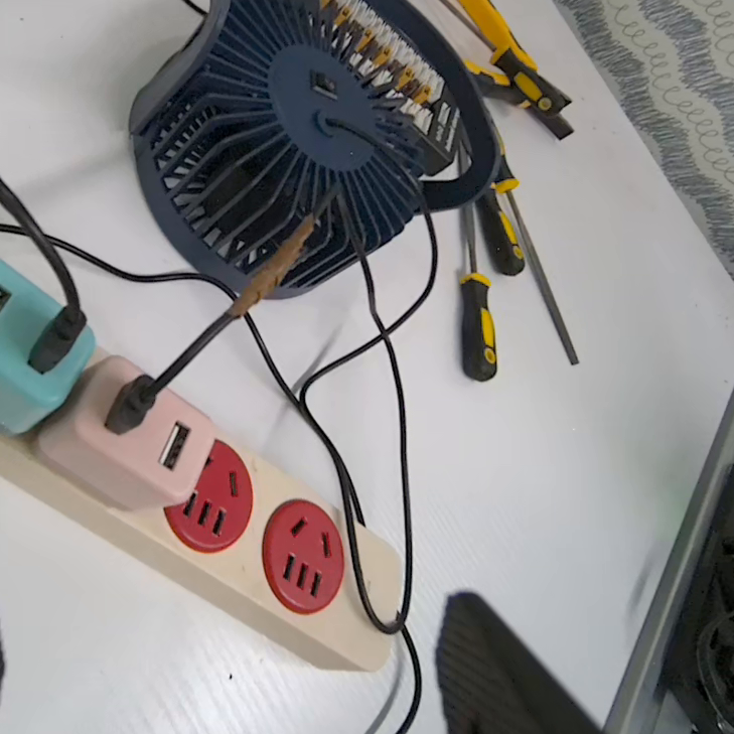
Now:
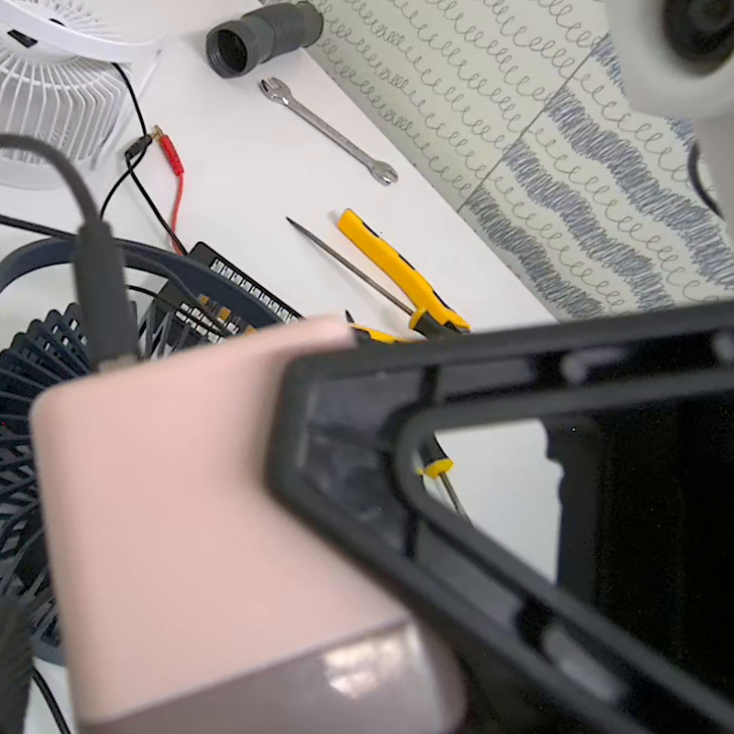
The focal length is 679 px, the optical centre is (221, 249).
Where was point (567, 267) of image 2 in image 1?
[621, 26]
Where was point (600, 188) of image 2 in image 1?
out of view
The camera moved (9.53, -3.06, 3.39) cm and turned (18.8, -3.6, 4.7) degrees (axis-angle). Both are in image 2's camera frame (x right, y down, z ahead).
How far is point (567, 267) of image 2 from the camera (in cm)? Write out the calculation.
Same point in image 1: (621, 26)
Lens distortion: small, but non-square pixels can throw off triangulation
Depth ≈ 61.5 cm
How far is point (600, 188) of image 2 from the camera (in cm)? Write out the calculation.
Same point in image 1: out of view, so can't triangulate
Depth ≈ 58.1 cm
